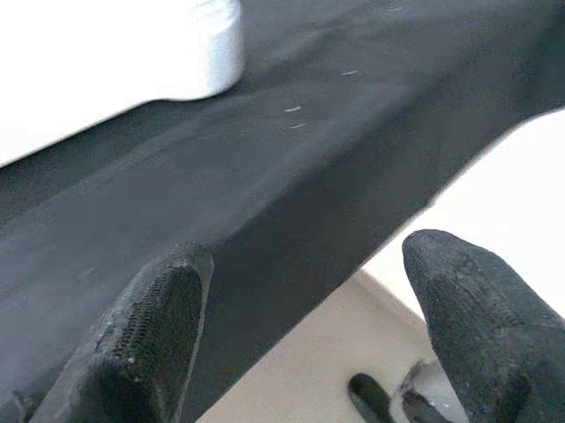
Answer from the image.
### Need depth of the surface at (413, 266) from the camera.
Approximately 0.092 metres

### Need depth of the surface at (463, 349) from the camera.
Approximately 0.072 metres

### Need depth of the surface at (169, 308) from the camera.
Approximately 0.072 metres

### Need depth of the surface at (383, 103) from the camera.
Approximately 0.218 metres

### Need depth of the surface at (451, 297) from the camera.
Approximately 0.075 metres

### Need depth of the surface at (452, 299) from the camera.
Approximately 0.075 metres

